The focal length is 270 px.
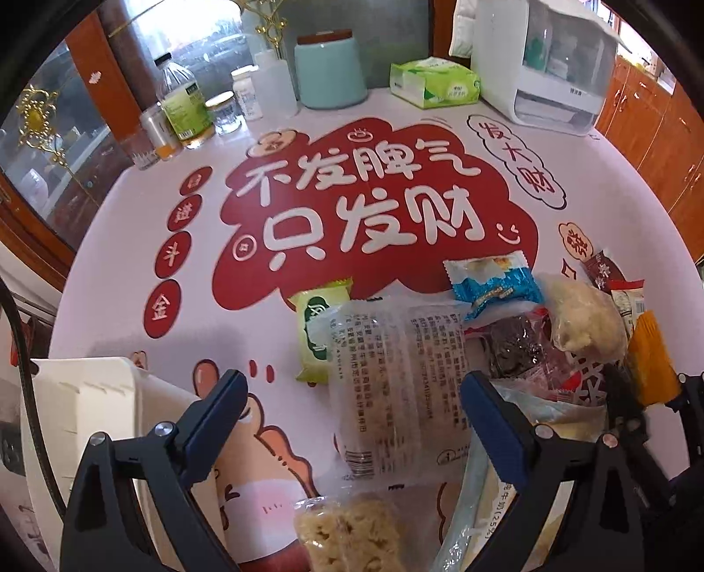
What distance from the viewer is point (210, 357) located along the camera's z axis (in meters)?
0.194

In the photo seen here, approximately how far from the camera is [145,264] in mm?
250

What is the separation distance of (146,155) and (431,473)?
617 millimetres

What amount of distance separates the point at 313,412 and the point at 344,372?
5.7cm

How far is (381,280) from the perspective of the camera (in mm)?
209

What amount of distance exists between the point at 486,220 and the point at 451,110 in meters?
0.253

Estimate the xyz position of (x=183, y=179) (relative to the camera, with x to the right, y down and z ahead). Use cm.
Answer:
(-24.9, -17.7, 32.0)

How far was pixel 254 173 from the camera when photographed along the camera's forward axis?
294 mm

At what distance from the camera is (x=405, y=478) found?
0.123 meters

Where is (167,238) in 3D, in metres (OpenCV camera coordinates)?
(-0.218, -0.072, 0.264)

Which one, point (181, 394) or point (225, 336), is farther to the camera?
point (225, 336)

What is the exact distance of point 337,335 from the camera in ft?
0.470

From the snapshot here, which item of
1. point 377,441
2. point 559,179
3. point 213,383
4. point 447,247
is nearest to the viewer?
point 377,441

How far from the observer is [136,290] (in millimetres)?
235

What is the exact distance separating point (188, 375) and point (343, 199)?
214mm

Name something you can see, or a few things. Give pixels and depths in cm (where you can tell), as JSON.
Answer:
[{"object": "green tissue pack", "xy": [434, 84], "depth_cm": 29.7}, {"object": "white divided bin", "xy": [88, 409]}, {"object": "white dispenser", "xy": [541, 62]}, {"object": "teal canister", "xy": [330, 71], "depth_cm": 29.2}, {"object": "pink printed tablecloth", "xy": [132, 247], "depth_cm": 27.0}]

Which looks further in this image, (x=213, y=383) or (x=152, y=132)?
(x=152, y=132)

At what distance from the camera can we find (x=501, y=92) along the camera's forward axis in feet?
0.922
